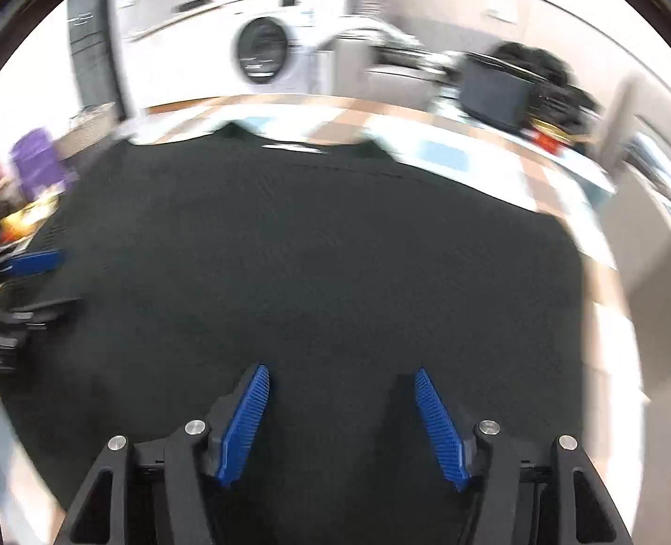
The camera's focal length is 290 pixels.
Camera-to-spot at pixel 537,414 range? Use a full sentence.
The camera is separated from the spot at pixel 537,414 by 4.1in.

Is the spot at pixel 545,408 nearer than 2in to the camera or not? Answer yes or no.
no

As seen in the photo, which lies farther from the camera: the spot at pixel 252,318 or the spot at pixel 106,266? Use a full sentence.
Of the spot at pixel 252,318 and the spot at pixel 106,266, the one with the larger depth is the spot at pixel 106,266.

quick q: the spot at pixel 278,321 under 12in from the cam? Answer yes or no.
yes

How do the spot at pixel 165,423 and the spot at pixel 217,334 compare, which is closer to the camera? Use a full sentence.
Looking at the spot at pixel 165,423 and the spot at pixel 217,334, the camera sits closer to the spot at pixel 165,423.

